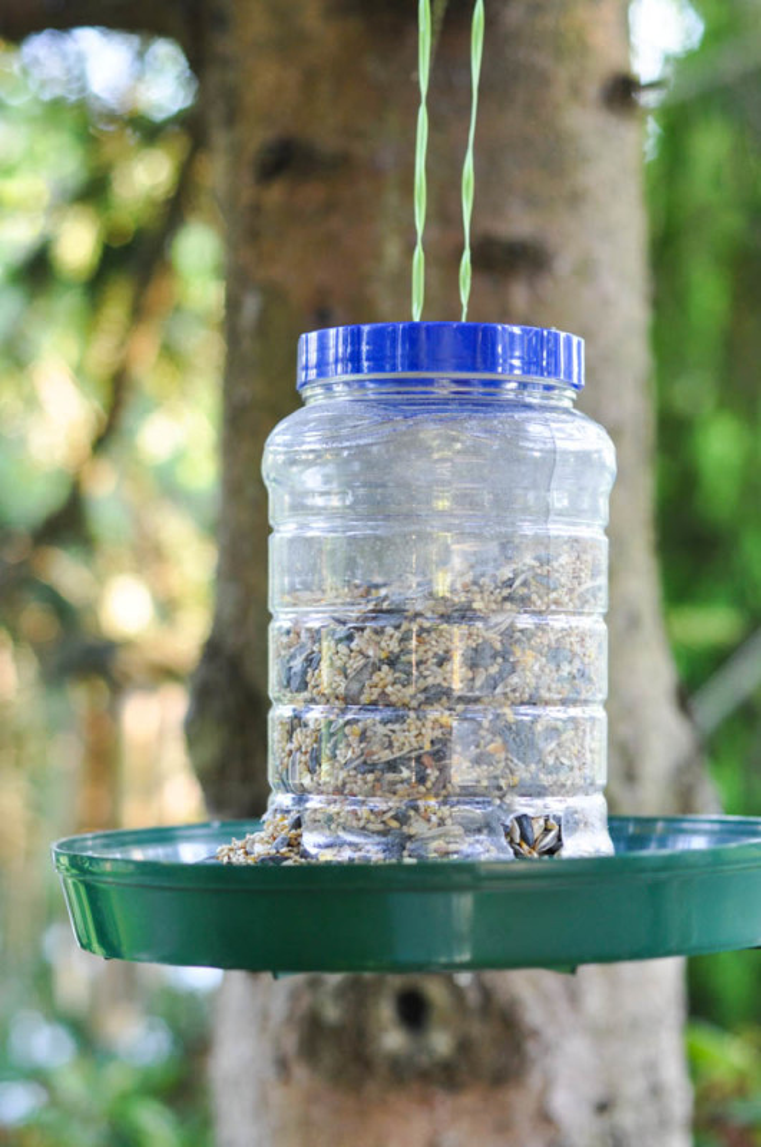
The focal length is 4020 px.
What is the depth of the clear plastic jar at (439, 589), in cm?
120.8
